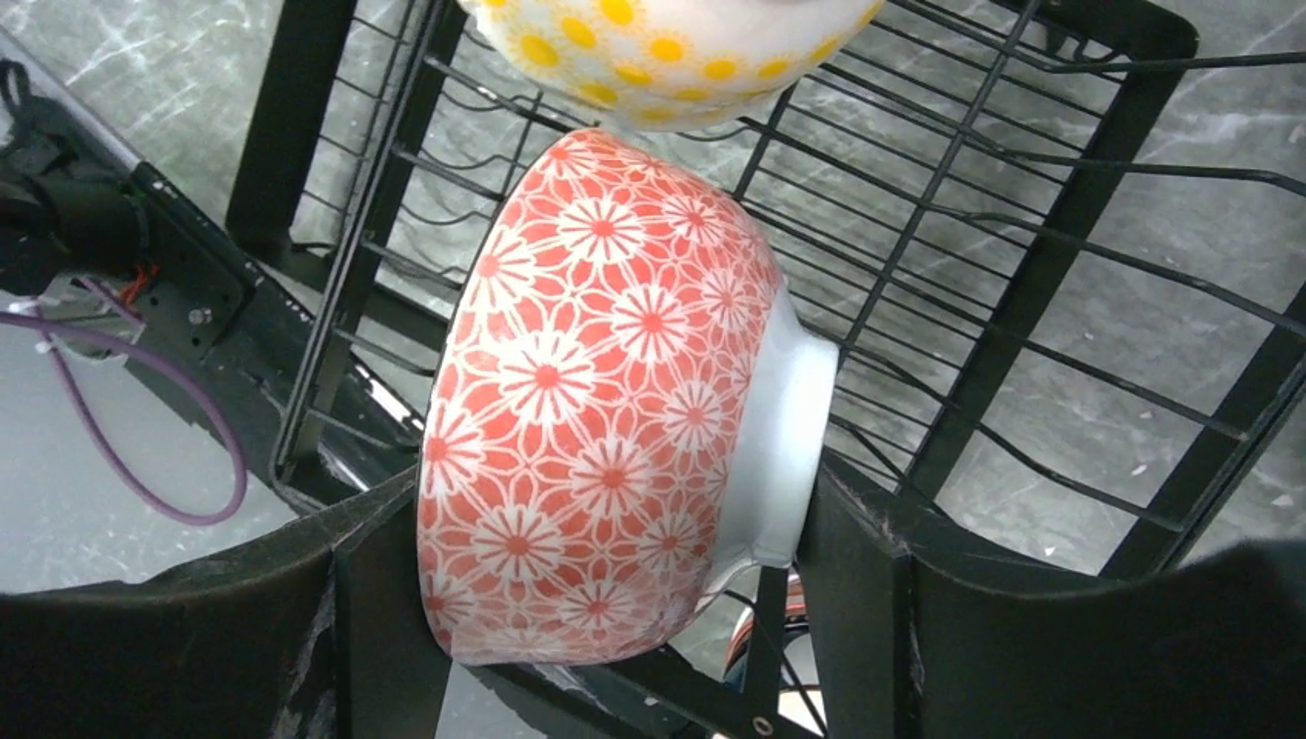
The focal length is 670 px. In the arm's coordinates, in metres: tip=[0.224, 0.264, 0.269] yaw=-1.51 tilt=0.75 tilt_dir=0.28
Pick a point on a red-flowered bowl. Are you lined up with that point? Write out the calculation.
Red-flowered bowl: pixel (632, 391)
Going straight down, the gripper lands at: (639, 450)
Error right in the image ≈ 0.010 m
Error up in the image ≈ 0.021 m
Image right, in the arm's axes = (cos(yaw), sin(yaw)) = (cos(-1.51), sin(-1.51)) = (0.061, -0.998)
Image up, in the arm's axes = (-sin(yaw), cos(yaw)) = (0.998, 0.061)
Move = error right × image right + error up × image up = 0.010 × (0.061, -0.998) + 0.021 × (0.998, 0.061) = (0.022, -0.009) m
New position = tip + move = (0.224, 0.264) + (0.022, -0.009) = (0.246, 0.255) m
Length of the move = √(0.022² + (-0.009)²) = 0.024 m
Lined up (within 0.02 m)? 0.024 ≥ 0.02, so no
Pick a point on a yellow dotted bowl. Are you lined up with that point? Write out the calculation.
Yellow dotted bowl: pixel (673, 62)
Going straight down, the gripper lands at: (639, 450)
Error right in the image ≈ 0.009 m
Error up in the image ≈ 0.081 m
Image right, in the arm's axes = (cos(yaw), sin(yaw)) = (cos(-1.51), sin(-1.51)) = (0.061, -0.998)
Image up, in the arm's axes = (-sin(yaw), cos(yaw)) = (0.998, 0.061)
Move = error right × image right + error up × image up = 0.009 × (0.061, -0.998) + 0.081 × (0.998, 0.061) = (0.081, -0.004) m
New position = tip + move = (0.224, 0.264) + (0.081, -0.004) = (0.305, 0.260) m
Length of the move = √(0.081² + (-0.004)²) = 0.081 m
Lined up (within 0.02 m)? 0.081 ≥ 0.02, so no
